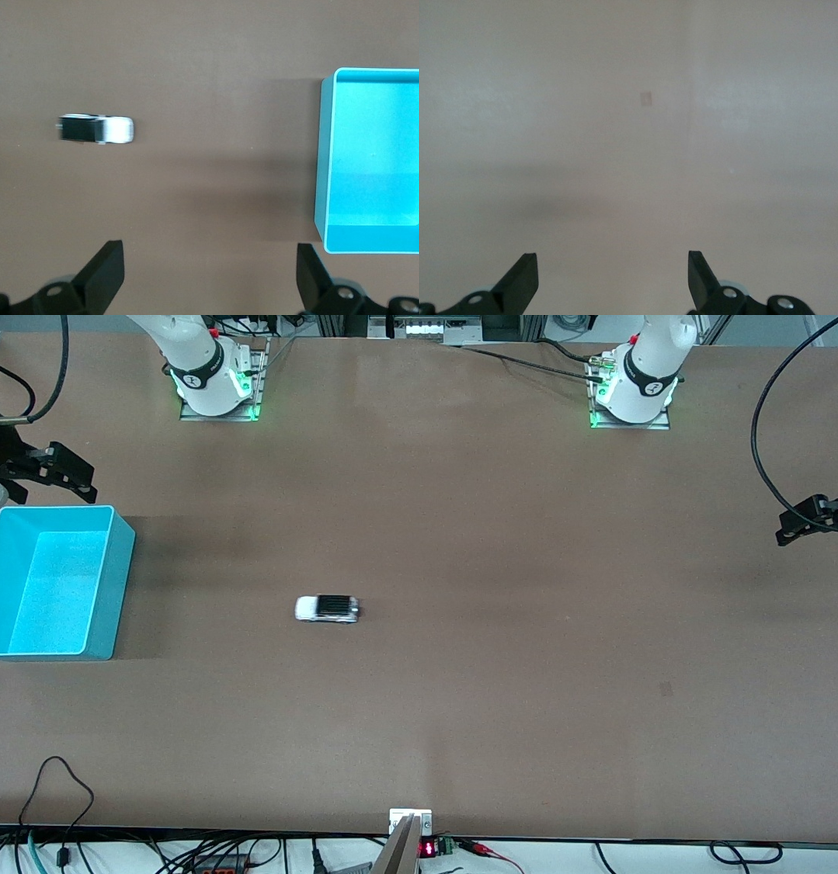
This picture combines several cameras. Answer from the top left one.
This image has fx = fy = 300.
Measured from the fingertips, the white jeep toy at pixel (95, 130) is 0.429 m away.
